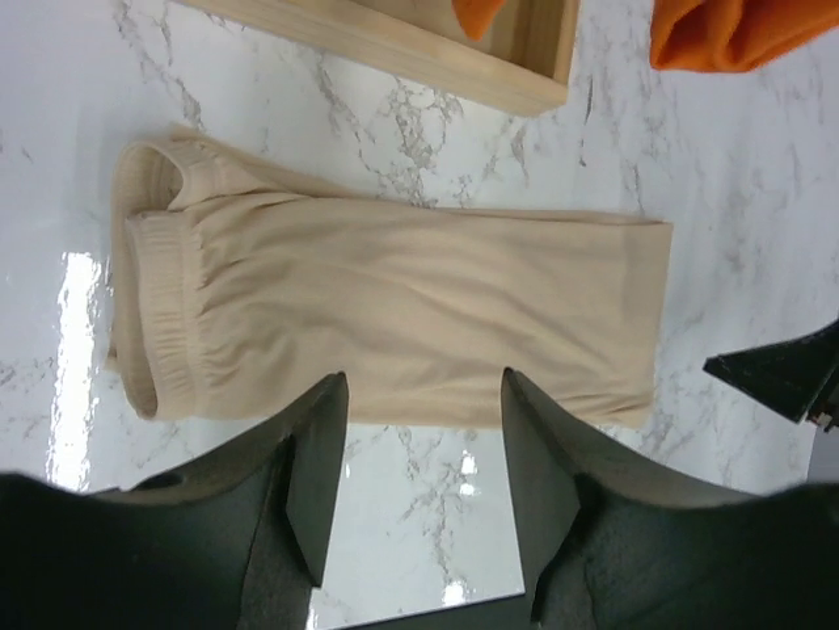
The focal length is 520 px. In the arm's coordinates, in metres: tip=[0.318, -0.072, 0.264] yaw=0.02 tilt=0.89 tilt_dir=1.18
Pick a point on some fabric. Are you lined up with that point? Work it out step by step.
Fabric: pixel (257, 288)
Where the gripper would land if lowered vertically: (281, 321)
Offset right in the picture: about -0.016 m
Offset up in the picture: about 0.023 m
Picture right, in the arm's axes = (cos(yaw), sin(yaw)) = (cos(0.02), sin(0.02)) = (1.000, 0.020)
Picture up, in the arm's axes = (-sin(yaw), cos(yaw)) = (-0.020, 1.000)
Move = offset right * picture right + offset up * picture up = -0.016 * (1.000, 0.020) + 0.023 * (-0.020, 1.000) = (-0.016, 0.023) m
New position = tip + move = (0.318, -0.072) + (-0.016, 0.023) = (0.302, -0.049) m
Distance to move = sqrt((-0.016)^2 + 0.023^2) = 0.028 m
Lined up (within 0.02 m)? 0.028 >= 0.02, so no
